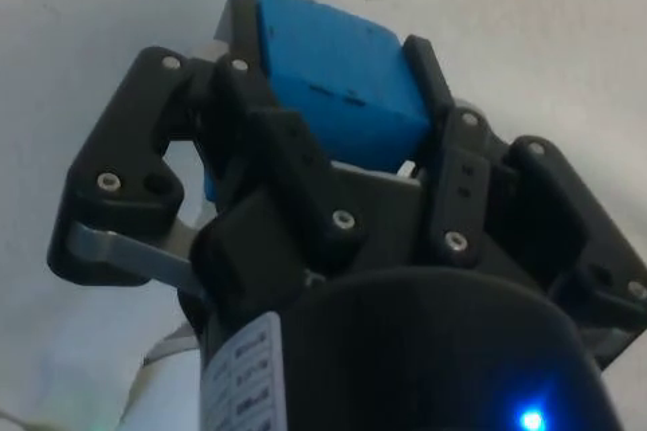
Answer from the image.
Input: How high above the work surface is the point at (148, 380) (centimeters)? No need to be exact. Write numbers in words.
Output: Three centimetres.
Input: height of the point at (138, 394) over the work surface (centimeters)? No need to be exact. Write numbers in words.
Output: Three centimetres.
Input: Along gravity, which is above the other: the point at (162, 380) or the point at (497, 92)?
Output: The point at (162, 380).
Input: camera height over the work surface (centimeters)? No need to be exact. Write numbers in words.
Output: Thirty-five centimetres.
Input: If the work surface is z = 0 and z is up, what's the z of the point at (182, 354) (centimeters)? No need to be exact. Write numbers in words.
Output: Two centimetres.
